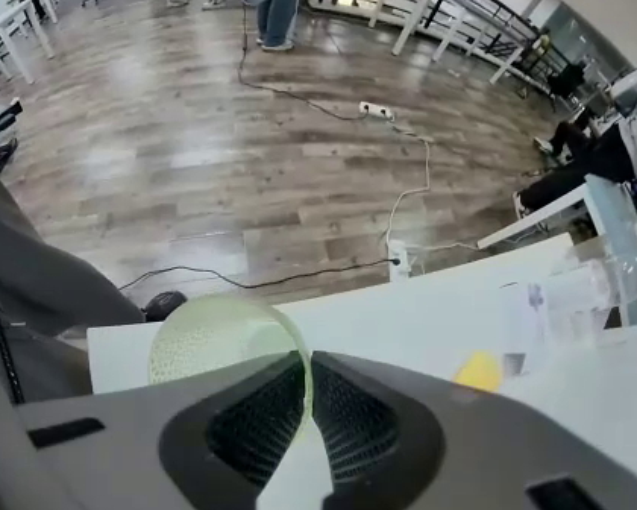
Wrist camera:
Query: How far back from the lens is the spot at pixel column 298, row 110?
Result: 128.0 cm or so.
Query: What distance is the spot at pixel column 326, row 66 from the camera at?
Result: I'd say 149.8 cm.
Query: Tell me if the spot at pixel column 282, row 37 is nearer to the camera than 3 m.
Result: yep
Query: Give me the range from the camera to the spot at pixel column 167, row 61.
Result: It's roughly 121.2 cm from the lens.
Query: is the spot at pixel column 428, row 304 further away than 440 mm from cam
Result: nope
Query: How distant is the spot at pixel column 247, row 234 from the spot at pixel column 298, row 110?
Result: About 88.0 cm apart.
